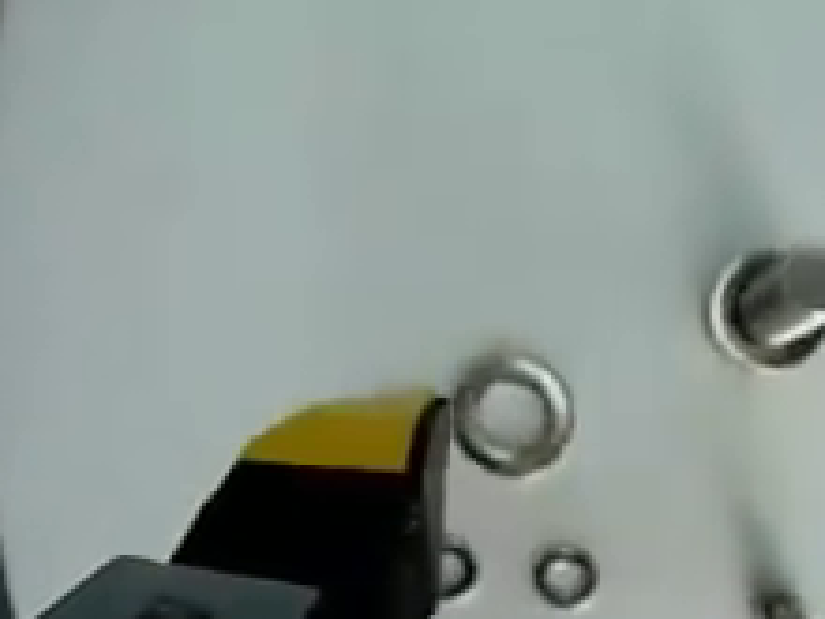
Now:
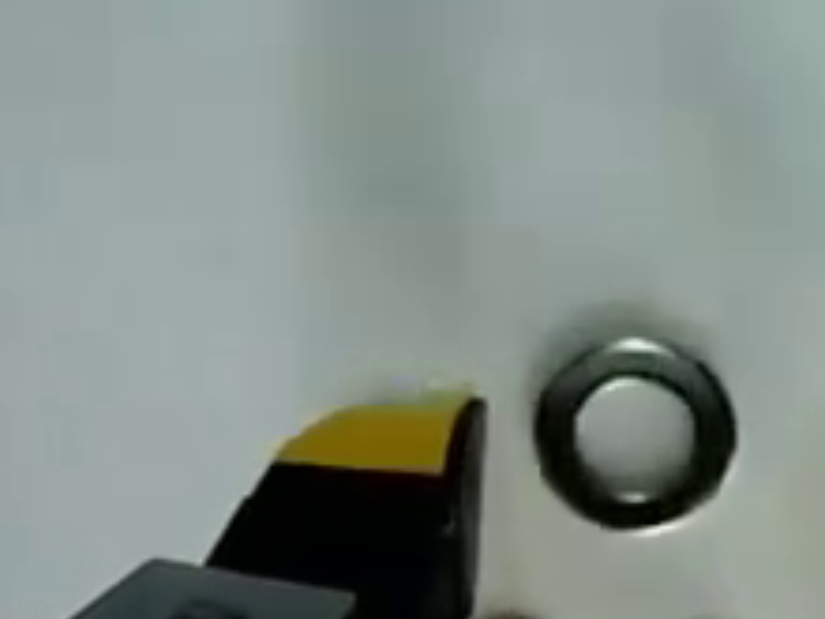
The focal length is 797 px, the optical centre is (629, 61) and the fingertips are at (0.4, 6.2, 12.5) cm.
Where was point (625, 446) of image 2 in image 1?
[505, 421]
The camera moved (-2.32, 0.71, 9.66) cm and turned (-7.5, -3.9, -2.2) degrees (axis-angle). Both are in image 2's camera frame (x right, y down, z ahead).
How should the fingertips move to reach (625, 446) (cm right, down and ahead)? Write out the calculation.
Match in image 1: (505, 421)
Lens distortion: too large to triangulate
Estimated depth ~ 13.1 cm
Right of the camera ~ -0.1 cm
Down from the camera ~ 6.9 cm
Offset = (right, down, depth) - fingertips = (-0.1, 6.9, 13.1) - (0.4, 6.2, 12.5) = (-0.5, 0.7, 0.6) cm
Between the fingers? maybe
